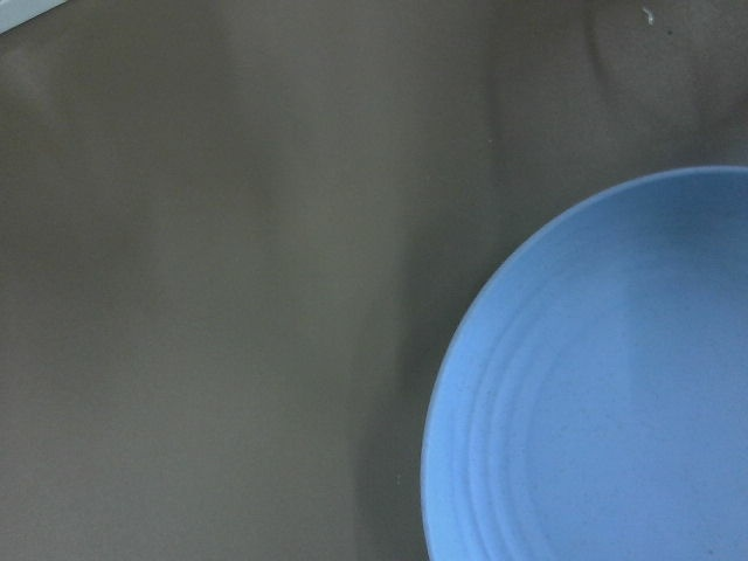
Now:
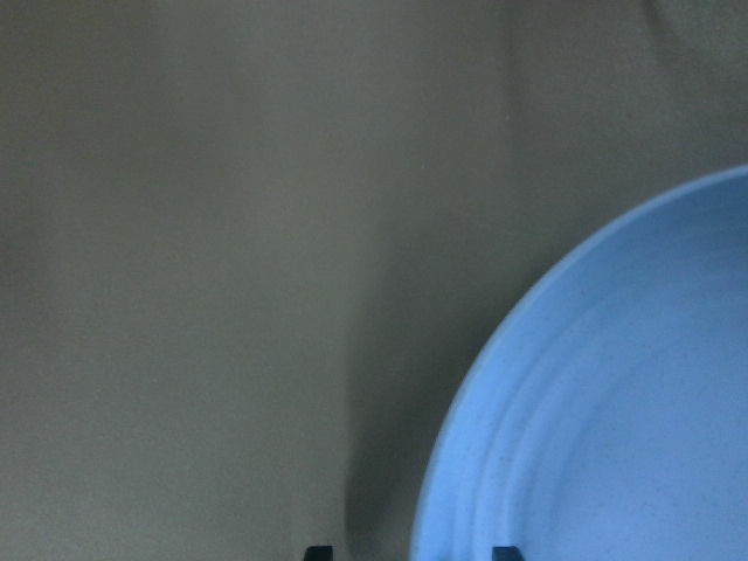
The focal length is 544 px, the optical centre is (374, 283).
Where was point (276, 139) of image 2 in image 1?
[319, 159]
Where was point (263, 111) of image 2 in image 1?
[310, 139]
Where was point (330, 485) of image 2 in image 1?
[362, 414]
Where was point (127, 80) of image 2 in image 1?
[210, 117]
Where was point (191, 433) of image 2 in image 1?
[259, 376]
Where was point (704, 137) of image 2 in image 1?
[636, 153]
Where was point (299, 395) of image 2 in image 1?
[339, 347]
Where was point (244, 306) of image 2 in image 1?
[297, 282]
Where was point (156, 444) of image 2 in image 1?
[233, 385]
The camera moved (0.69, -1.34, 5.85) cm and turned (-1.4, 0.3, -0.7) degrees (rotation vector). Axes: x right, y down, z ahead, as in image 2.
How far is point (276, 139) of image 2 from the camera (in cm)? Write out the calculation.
Match in image 1: (319, 159)
Lens distortion: small
Without the rotation = (319, 159) rotated by (1.4, -0.3, 0.7) degrees = (317, 144)
Parallax in x = 317 − 276 = 41 px
Pixels from centre = 317 − 374 = -57 px
Depth = (focal length × move right − pixels from centre × move ahead) / parallax = (544 × 0.69 − (-57) × 5.85) / 41 = (375.36 − (-333.45)) / 41 = 708.81 / 41 = 17.3 cm
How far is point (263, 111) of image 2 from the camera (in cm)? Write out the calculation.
Match in image 1: (310, 139)
Lens distortion: small
Without the rotation = (310, 139) rotated by (1.4, -0.3, 0.7) degrees = (309, 124)
Parallax in x = 309 − 263 = 46 px
Pixels from centre = 309 − 374 = -65 px
Depth = (focal length × move right − pixels from centre × move ahead) / parallax = (544 × 0.69 − (-65) × 5.85) / 46 = (375.36 − (-380.25)) / 46 = 755.61 / 46 = 16.4 cm
